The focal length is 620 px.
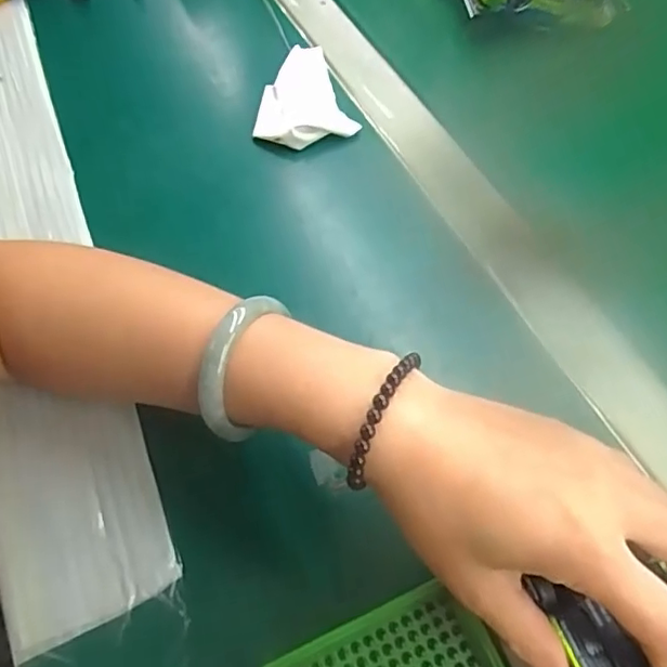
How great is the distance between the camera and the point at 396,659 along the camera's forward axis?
0.912 feet

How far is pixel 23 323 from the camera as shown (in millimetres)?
292

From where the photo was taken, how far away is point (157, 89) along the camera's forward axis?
469 mm

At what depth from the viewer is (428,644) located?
0.28 m

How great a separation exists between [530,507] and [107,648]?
0.662 ft

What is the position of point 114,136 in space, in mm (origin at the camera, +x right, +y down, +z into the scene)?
(-163, -147, 442)

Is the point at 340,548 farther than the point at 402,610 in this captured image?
Yes

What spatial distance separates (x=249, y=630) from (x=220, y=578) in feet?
0.09

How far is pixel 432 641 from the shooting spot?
281 millimetres

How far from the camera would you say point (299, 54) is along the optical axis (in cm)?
45.3

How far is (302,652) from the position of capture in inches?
10.74

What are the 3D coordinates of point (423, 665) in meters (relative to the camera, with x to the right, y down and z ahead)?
(0.037, 0.136, 0.277)

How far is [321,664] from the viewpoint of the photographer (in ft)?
0.91

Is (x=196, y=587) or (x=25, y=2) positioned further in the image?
(x=25, y=2)

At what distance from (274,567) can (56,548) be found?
4.21 inches

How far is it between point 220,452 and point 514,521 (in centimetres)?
15.8

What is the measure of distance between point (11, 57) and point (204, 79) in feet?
0.51

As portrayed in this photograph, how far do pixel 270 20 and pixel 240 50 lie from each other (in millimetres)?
42

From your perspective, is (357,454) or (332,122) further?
(332,122)

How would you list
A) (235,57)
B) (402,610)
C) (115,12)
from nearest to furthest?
(402,610), (235,57), (115,12)

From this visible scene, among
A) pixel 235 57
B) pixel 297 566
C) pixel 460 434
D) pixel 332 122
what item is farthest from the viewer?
pixel 235 57

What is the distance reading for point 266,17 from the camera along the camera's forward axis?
1.579ft

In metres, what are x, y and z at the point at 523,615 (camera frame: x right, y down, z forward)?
(0.068, 0.100, 0.238)
